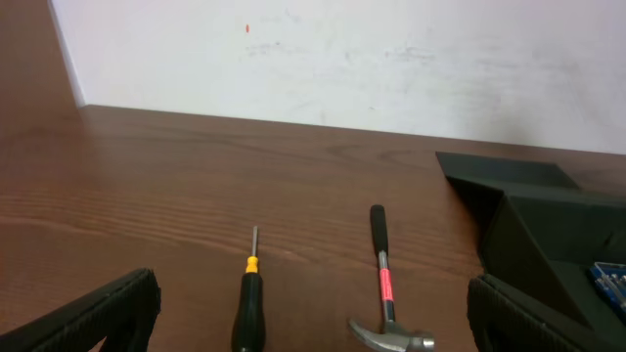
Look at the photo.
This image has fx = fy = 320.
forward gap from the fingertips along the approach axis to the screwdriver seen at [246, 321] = 10.2 centimetres
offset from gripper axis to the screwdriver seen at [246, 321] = left by 5.3 centimetres, down by 13.8 centimetres
